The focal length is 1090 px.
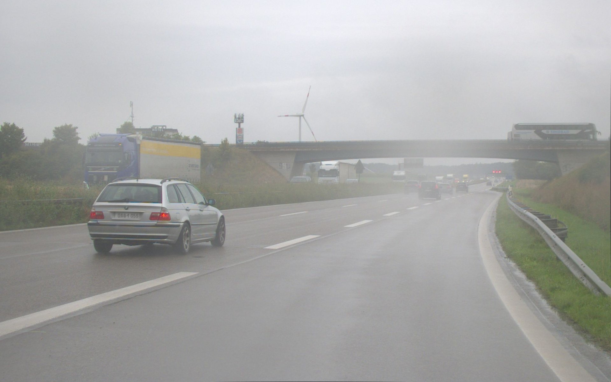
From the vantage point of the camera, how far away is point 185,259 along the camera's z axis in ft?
62.8

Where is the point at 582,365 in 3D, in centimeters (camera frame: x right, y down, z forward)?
(235, 149, 916)

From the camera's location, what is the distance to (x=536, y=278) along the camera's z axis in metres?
17.5

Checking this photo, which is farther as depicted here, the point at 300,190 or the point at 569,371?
the point at 300,190

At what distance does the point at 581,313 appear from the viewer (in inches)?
493

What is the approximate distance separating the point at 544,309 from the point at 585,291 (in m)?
1.38

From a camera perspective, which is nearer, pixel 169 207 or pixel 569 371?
pixel 569 371

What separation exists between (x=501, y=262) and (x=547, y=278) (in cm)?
353

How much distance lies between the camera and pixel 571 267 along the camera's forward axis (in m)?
18.8

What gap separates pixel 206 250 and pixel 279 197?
136 feet

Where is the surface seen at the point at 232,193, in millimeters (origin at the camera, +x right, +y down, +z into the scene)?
(-3404, 290, 52142)

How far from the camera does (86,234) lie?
1828cm

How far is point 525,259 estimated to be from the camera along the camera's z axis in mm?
20652

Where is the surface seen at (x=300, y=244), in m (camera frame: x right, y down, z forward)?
(-0.06, 1.26, 24.21)

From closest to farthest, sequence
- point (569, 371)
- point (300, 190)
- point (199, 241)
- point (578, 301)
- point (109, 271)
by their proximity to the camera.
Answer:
point (569, 371) < point (578, 301) < point (109, 271) < point (199, 241) < point (300, 190)

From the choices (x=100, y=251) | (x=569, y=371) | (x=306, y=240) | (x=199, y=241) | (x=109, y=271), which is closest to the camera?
(x=569, y=371)

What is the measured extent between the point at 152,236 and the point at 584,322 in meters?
8.49

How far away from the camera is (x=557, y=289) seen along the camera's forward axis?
15077mm

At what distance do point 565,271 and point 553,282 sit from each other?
187cm

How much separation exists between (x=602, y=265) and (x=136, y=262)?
8.18 meters

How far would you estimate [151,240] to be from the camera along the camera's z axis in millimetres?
18369

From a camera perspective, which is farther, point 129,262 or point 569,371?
point 129,262

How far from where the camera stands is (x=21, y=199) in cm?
2957
